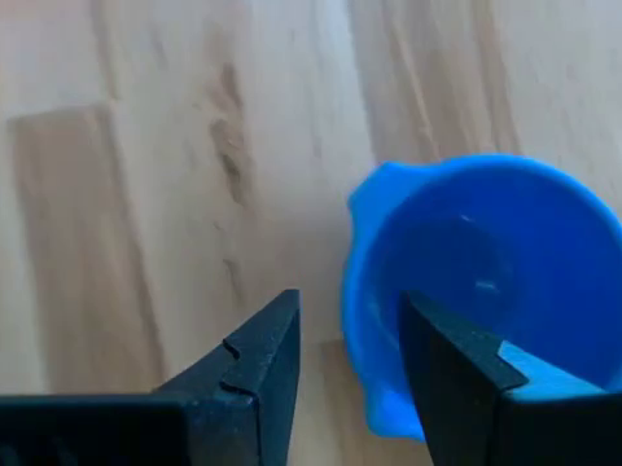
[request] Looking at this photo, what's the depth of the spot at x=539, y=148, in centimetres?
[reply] 15.5
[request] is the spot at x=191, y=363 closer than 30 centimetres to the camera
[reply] yes
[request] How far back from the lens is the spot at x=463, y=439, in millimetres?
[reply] 70
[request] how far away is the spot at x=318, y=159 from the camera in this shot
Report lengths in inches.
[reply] 6.2
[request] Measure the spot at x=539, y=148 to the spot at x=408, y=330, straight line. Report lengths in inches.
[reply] 4.0
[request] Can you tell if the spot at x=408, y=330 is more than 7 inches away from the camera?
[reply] no
